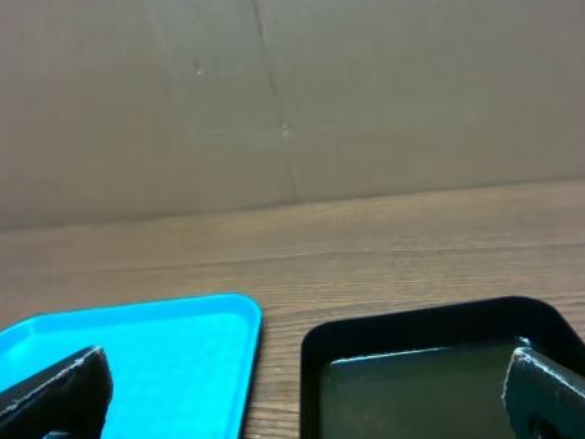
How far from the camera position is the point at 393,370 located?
1.040 feet

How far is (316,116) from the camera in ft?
1.939

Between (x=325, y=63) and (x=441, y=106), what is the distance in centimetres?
16.7

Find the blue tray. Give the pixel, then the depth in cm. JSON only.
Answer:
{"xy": [158, 347], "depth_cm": 40.3}

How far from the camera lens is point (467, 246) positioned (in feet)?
1.509

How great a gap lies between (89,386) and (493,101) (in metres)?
0.574

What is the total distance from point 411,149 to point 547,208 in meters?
0.191

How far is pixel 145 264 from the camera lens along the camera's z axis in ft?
1.883

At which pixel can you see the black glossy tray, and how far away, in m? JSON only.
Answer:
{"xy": [437, 361], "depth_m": 0.316}

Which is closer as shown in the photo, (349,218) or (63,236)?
(349,218)

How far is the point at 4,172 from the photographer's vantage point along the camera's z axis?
0.753 meters

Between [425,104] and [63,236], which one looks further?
[63,236]

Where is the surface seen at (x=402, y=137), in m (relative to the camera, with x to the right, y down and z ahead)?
(0.156, -0.117, 0.581)

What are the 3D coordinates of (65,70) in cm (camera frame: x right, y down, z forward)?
(-34.2, -22.4, 63.1)

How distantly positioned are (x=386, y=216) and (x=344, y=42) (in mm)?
237

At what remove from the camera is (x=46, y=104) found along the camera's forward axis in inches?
26.24

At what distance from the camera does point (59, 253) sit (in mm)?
671

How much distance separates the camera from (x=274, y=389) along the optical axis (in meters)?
0.331
